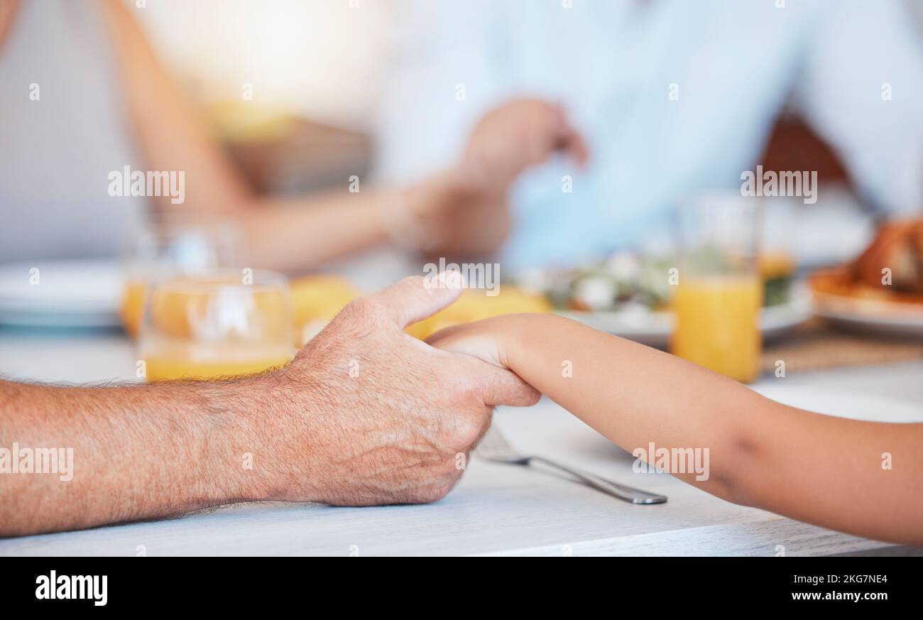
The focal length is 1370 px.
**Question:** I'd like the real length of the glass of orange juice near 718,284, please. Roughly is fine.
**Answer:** 149 mm

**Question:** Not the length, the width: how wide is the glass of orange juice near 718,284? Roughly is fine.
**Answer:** 69 mm

